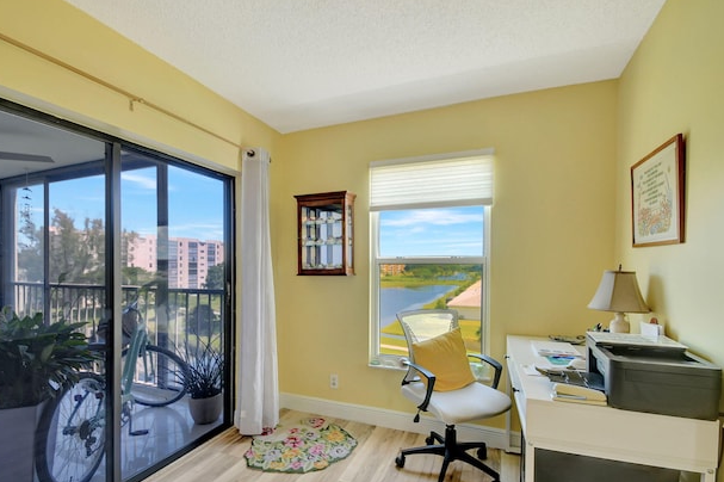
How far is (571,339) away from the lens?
2.16 m

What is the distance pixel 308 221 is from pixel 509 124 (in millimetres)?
1766

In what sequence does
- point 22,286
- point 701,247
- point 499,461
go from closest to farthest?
1. point 701,247
2. point 22,286
3. point 499,461

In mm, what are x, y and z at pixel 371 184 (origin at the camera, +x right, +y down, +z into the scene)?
(82, -477, 2786)

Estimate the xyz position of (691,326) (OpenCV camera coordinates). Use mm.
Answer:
(1331, 345, 1313)

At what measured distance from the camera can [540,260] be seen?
2311mm

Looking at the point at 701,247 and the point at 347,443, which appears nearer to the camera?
the point at 701,247

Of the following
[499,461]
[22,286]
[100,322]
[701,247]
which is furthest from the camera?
[499,461]

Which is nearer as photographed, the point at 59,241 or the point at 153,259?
the point at 59,241

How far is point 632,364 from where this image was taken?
3.96 ft

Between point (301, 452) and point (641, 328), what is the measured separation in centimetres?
222

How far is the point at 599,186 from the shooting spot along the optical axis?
7.22 feet

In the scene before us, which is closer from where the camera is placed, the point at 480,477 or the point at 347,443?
the point at 480,477

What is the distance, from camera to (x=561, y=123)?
2.28m

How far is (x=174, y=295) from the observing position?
2.31 meters

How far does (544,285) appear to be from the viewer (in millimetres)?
2294

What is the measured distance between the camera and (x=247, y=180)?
2639 mm

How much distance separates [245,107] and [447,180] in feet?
5.65

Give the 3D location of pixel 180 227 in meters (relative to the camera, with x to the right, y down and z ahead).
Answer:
(-1.28, -0.10, 2.35)

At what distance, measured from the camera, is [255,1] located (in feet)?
5.19

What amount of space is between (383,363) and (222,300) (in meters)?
1.41

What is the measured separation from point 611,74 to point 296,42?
6.58 feet

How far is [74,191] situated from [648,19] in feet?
10.1
